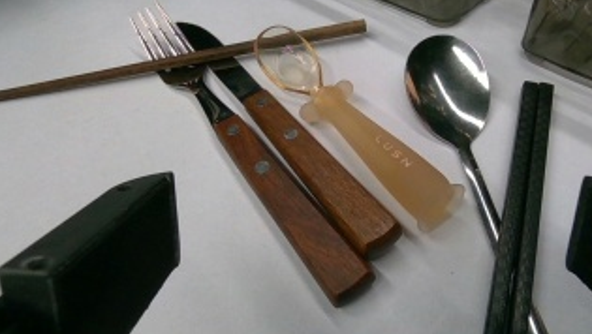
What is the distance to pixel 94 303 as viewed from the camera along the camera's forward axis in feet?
0.210

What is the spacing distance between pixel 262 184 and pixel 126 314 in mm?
88

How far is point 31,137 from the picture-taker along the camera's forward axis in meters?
0.218

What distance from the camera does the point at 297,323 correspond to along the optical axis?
130mm

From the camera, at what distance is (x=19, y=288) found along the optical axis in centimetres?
5.6

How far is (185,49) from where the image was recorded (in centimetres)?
23.7

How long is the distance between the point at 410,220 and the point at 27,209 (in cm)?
16.2

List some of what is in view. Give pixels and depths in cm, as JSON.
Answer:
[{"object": "fork", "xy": [205, 100], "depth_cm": 20.3}]

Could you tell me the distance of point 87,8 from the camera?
0.302 metres

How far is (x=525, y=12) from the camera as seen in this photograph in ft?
0.672

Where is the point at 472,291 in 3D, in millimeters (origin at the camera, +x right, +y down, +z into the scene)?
(56, 40, 125)

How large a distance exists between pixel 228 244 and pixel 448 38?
4.99 inches

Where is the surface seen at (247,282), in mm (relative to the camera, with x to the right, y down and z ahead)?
(-16, 40, 143)

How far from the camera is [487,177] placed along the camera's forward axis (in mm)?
149

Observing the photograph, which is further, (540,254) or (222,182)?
(222,182)

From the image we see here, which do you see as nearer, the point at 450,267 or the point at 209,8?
the point at 450,267

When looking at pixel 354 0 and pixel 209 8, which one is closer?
pixel 354 0

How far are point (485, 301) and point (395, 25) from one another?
0.153 metres
